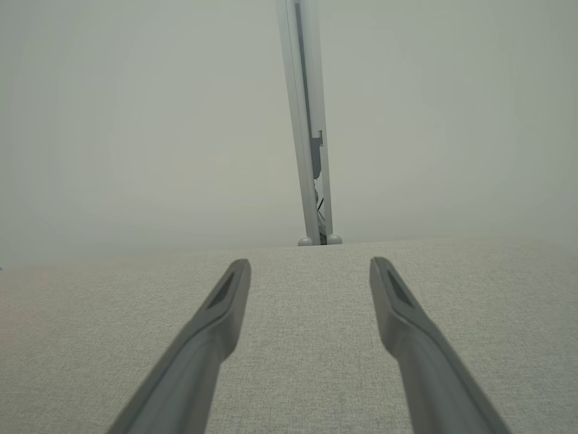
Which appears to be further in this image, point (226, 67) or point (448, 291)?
point (226, 67)

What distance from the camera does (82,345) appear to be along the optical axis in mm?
316

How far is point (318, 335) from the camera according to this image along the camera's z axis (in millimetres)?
284

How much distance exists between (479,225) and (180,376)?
2.606 ft

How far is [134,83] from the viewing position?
2.140 ft

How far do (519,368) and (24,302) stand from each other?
0.59m

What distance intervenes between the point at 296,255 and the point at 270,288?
9.1 cm

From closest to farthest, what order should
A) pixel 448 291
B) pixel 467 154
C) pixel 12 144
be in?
1. pixel 448 291
2. pixel 467 154
3. pixel 12 144

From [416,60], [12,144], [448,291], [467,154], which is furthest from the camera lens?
[12,144]

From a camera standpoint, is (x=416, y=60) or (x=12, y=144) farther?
(x=12, y=144)

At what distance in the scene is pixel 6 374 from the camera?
294mm

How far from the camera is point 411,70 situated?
0.58 metres

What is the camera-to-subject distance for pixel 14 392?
0.895ft

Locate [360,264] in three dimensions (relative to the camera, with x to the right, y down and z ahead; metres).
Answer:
(0.096, 0.064, 0.396)

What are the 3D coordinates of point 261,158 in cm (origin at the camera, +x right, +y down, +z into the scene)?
(-6.5, -13.4, 69.6)

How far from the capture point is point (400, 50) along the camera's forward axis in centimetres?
56.8

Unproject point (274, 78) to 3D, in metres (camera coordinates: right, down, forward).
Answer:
(-0.030, -0.288, 0.623)

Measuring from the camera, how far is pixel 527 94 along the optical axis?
0.56 metres

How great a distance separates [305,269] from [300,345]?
0.14 metres

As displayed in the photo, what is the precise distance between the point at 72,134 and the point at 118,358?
631 mm

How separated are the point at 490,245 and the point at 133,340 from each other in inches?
18.49

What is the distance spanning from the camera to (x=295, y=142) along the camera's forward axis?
0.68 m

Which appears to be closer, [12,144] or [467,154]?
[467,154]
